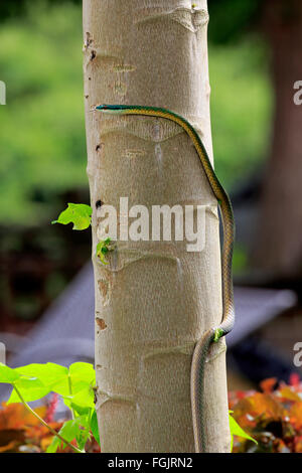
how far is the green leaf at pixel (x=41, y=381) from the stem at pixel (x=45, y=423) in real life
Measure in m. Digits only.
0.051
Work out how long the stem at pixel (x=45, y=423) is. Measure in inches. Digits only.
3.6
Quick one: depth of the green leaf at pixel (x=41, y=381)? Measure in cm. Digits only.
104.7
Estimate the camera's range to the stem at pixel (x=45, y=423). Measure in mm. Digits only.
1067
